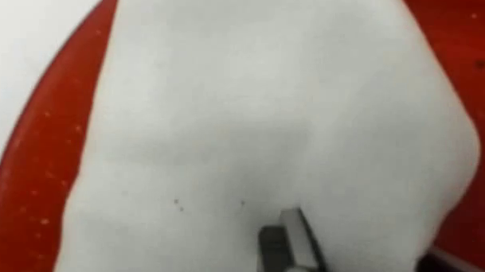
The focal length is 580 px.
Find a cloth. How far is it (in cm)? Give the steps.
Position in the image: (278, 106)
Edge pixels: (81, 163), (454, 203)
Apparent span = √((454 − 81)² + (203 − 163)²) = 375 px
True span ≈ 10.0 cm
Depth = focal length × true span ÷ apparent span = 580 × 10.0 ÷ 375 = 15.5 cm
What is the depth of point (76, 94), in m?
0.180
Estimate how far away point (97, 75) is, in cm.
18.0
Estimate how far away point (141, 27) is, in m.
0.158
